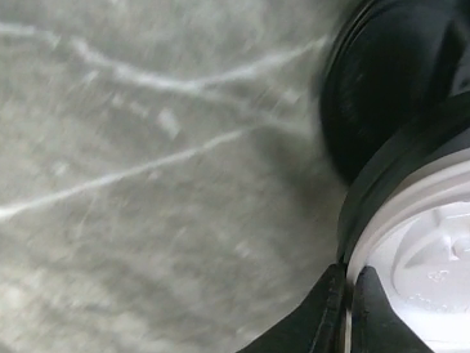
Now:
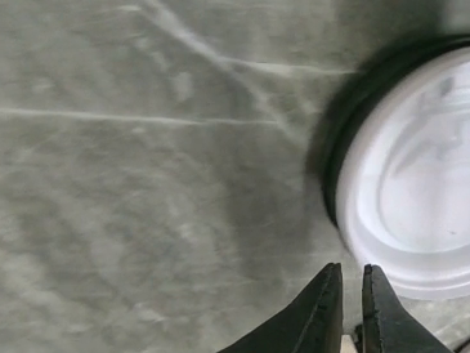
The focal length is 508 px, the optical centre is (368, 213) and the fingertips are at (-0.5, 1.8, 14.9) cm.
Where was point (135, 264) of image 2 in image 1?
[216, 294]
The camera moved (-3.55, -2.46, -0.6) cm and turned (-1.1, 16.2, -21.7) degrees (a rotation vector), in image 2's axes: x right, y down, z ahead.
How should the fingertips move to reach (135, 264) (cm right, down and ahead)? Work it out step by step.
In image 1: (216, 294)
Lens distortion: small
Without the rotation = (216, 294) rotated by (1.1, -16.2, 21.7) degrees = (22, 195)
Parallax in x = 22 - 135 = -113 px
Pixels from centre = 22 - 368 = -346 px
Depth = (focal length × move right - pixels from centre × move ahead) / parallax = (508 × (-3.55) - (-346) × (-0.6)) / (-113) = (-1803.4 - 207.6) / (-113) = -2011 / (-113) = 17.8 cm
Right of the camera = (x - centre x) × depth / focal length = (135 - 368) × 17.8 / 508 = -8.2 cm
Down from the camera = (y - centre y) × depth / focal length = (264 - 213) × 17.8 / 508 = 1.8 cm
From the fingertips = (right, down, depth) - fingertips = (-8.2, 1.8, 17.8) - (-0.5, 1.8, 14.9) = (-7.7, 0.0, 2.9) cm
If I closed now, would that point be between the fingertips? no
